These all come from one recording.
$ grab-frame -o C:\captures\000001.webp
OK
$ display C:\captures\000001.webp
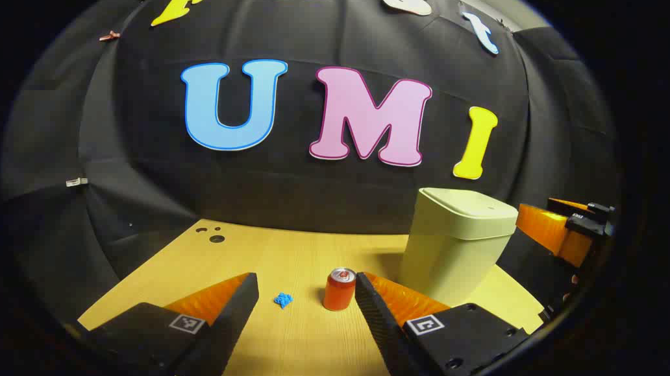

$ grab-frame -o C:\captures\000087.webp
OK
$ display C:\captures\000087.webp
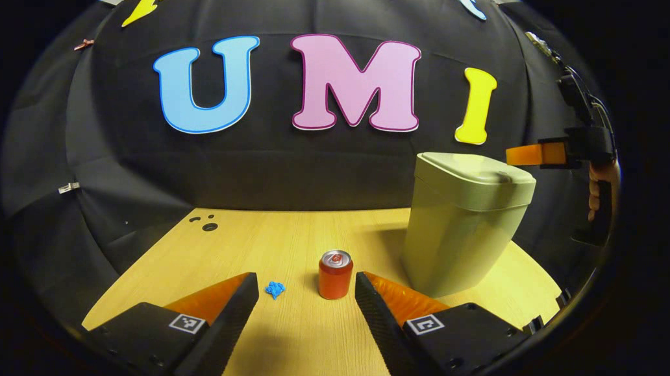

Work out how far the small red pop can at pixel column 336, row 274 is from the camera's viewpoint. About 322 mm.
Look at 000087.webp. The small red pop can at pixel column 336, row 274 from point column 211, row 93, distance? About 580 mm.
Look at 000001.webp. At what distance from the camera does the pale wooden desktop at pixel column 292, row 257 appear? About 560 mm.
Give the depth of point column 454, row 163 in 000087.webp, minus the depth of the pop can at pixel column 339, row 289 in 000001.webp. -67 mm.
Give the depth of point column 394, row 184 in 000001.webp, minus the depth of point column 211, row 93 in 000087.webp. 235 mm.
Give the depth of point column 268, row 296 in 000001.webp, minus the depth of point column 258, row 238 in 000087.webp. -150 mm.
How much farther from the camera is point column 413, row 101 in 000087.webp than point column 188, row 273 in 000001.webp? 136 mm.
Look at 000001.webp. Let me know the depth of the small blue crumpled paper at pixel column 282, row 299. About 375 mm.
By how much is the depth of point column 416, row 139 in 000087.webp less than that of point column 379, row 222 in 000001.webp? 155 mm.
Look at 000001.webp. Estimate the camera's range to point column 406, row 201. About 702 mm.
